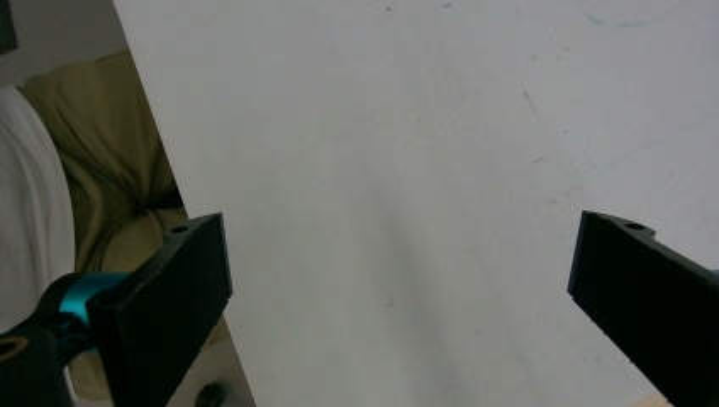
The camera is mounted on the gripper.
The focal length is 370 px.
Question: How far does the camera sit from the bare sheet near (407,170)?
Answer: Approximately 0.236 m.

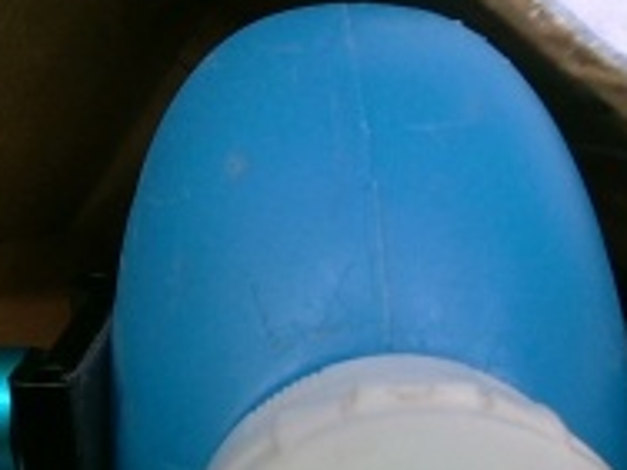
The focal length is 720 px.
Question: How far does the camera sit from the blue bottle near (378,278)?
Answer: Approximately 0.076 m.

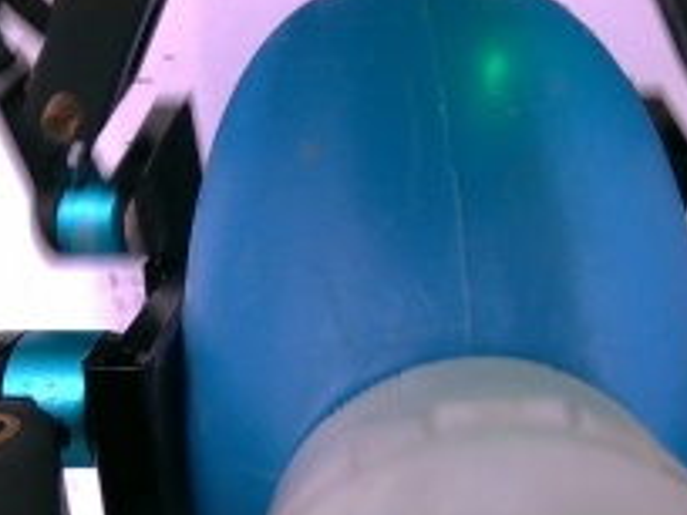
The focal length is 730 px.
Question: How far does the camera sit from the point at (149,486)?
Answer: Approximately 0.082 m.

